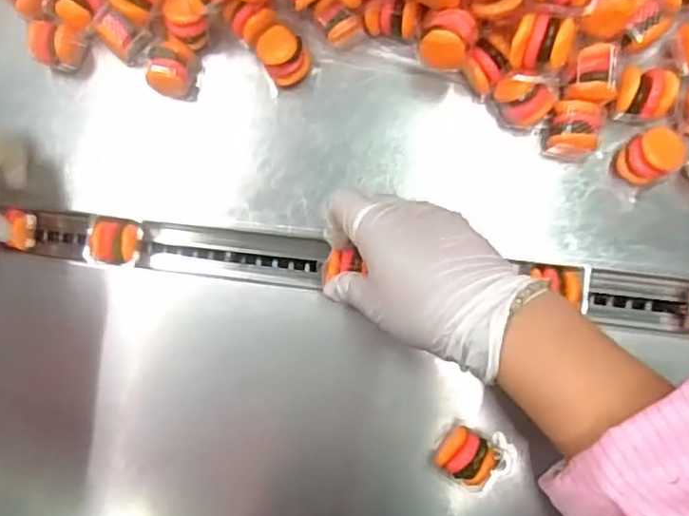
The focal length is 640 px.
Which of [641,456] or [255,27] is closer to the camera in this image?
[641,456]

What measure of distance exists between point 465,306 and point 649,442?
0.10 metres

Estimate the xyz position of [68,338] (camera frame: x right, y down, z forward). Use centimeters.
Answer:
(-20.3, 5.9, 44.5)

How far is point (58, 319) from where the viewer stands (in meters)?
0.45

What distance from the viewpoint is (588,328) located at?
1.036 ft

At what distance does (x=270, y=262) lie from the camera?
1.587ft

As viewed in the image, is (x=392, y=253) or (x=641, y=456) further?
(x=392, y=253)

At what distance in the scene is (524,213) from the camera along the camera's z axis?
0.46 meters

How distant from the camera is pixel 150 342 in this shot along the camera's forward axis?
17.88 inches

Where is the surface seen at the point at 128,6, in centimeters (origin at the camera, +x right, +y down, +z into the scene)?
(-14.5, -16.6, 42.8)

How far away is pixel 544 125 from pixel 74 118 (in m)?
0.33

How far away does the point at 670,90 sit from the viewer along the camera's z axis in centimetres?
42.0

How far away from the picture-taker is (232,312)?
467mm

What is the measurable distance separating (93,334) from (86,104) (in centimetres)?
17.1

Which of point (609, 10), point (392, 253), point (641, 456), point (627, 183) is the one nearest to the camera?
point (641, 456)

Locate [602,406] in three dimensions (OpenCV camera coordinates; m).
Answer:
(0.115, 0.068, 0.298)

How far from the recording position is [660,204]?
17.33 inches

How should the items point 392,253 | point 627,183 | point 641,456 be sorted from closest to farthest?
point 641,456, point 392,253, point 627,183

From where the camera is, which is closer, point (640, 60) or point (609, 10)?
point (609, 10)

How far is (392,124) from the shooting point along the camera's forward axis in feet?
1.48

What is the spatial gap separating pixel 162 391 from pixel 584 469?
29.2 cm

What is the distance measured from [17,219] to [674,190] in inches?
17.51
